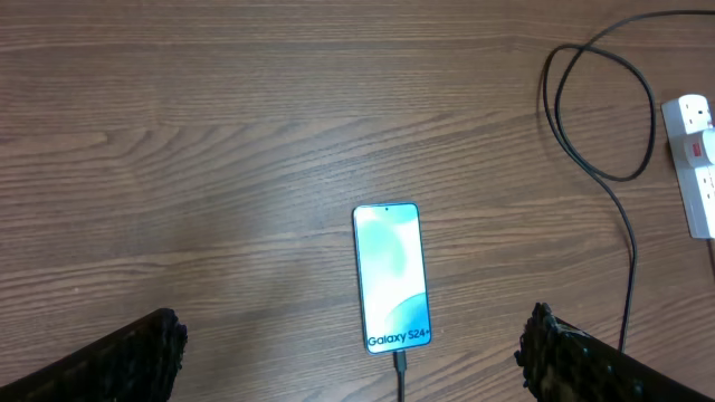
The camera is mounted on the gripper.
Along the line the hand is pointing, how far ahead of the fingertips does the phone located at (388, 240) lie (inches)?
Still 10.6 in.
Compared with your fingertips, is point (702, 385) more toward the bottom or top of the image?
Point (702, 385) is closer to the bottom edge than the fingertips.
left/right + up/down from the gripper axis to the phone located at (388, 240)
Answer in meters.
Move 0.033 m to the right and 0.141 m down.
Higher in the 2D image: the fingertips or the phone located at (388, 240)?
In the 2D image, the phone located at (388, 240) appears higher than the fingertips.
